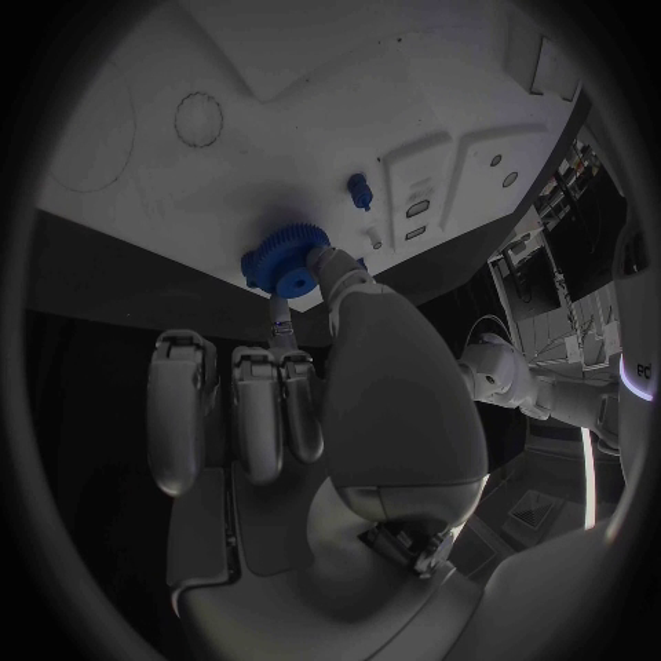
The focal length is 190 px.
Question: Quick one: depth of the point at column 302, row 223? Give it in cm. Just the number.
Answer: 12.5

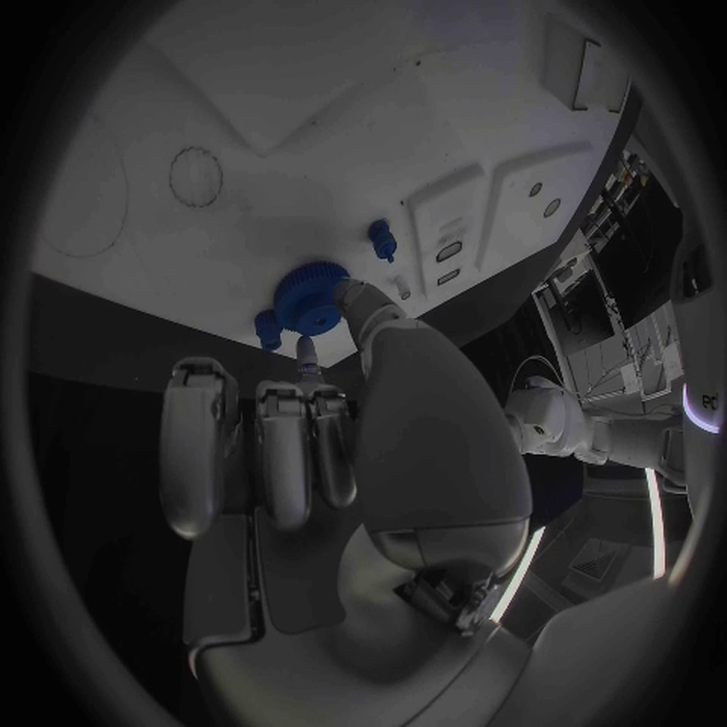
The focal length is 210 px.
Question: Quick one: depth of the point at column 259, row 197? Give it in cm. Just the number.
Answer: 7.5

